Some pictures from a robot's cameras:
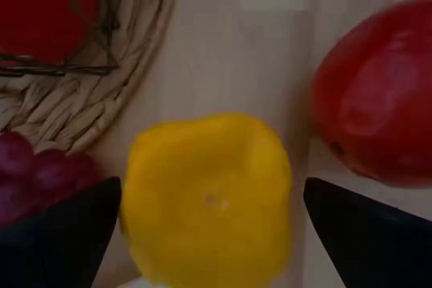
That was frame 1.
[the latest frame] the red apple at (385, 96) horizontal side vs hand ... right
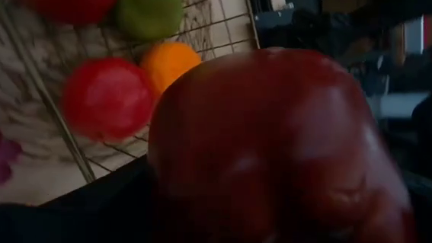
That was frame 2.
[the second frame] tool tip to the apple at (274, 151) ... 49 millimeters
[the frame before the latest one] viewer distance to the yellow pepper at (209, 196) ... 101 millimeters
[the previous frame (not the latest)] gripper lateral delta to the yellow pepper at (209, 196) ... left 4 millimeters
